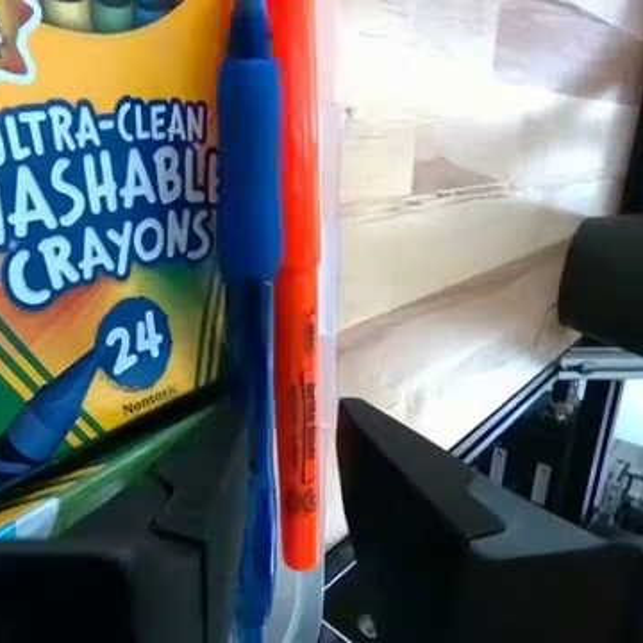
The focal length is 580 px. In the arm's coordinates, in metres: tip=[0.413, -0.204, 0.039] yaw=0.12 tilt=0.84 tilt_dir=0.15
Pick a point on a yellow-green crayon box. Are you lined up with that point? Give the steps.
Yellow-green crayon box: pixel (31, 268)
Where the gripper would land if it went straight down: (274, 416)
Error right in the picture ≈ -0.038 m
Error up in the picture ≈ 0.034 m
Picture right, in the arm's axes = (cos(yaw), sin(yaw)) = (cos(0.12), sin(0.12)) = (0.993, 0.120)
Picture up, in the arm's axes = (-sin(yaw), cos(yaw)) = (-0.120, 0.993)
Move = error right · picture right + error up · picture up = -0.038 · (0.993, 0.120) + 0.034 · (-0.120, 0.993) = (-0.042, 0.029) m
Goal = tip + move = (0.413, -0.204) + (-0.042, 0.029) = (0.371, -0.175) m
Length of the move = √((-0.042)² + 0.029²) = 0.051 m
Lined up (within 0.02 m)? 0.051 ≥ 0.02, so no
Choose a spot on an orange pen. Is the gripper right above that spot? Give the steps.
Orange pen: pixel (295, 268)
Where the gripper would land if it went straight down: (274, 416)
Error right in the picture ≈ 0.006 m
Error up in the picture ≈ 0.028 m
Picture right, in the arm's axes = (cos(yaw), sin(yaw)) = (cos(0.12), sin(0.12)) = (0.993, 0.120)
Picture up, in the arm's axes = (-sin(yaw), cos(yaw)) = (-0.120, 0.993)
Move = error right · picture right + error up · picture up = 0.006 · (0.993, 0.120) + 0.028 · (-0.120, 0.993) = (0.003, 0.029) m
Goal = tip + move = (0.413, -0.204) + (0.003, 0.029) = (0.416, -0.175) m
Length of the move = √(0.003² + 0.029²) = 0.029 m
Lined up (within 0.02 m)? 0.029 ≥ 0.02, so no
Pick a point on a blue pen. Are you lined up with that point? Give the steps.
Blue pen: pixel (249, 268)
Where the gripper would land if it went straight down: (274, 416)
Error right in the picture ≈ -0.003 m
Error up in the picture ≈ 0.030 m
Picture right, in the arm's axes = (cos(yaw), sin(yaw)) = (cos(0.12), sin(0.12)) = (0.993, 0.120)
Picture up, in the arm's axes = (-sin(yaw), cos(yaw)) = (-0.120, 0.993)
Move = error right · picture right + error up · picture up = -0.003 · (0.993, 0.120) + 0.030 · (-0.120, 0.993) = (-0.007, 0.029) m
Goal = tip + move = (0.413, -0.204) + (-0.007, 0.029) = (0.406, -0.175) m
Length of the move = √((-0.007)² + 0.029²) = 0.030 m
Lined up (within 0.02 m)? 0.030 ≥ 0.02, so no
